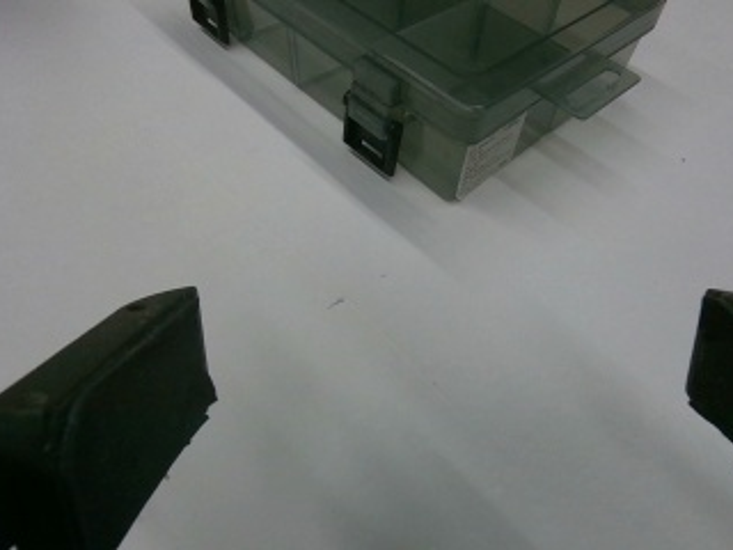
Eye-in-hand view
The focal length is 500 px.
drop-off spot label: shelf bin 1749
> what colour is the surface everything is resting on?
it's white, or a very pale grey.
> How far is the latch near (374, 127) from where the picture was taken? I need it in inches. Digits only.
7.2
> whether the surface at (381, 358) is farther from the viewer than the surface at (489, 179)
nope
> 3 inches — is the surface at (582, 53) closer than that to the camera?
nope
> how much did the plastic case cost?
can't tell from the photo
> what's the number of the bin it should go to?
bin 1749
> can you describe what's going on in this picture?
a see-through plastic case with compartments sits on a plain white surface near the top of the view. it has clips along one side and a printed label near the corner. two dark gripper fingers poke in from the left and right edges, with nothing held between them.
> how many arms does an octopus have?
an octopus has eight arms.
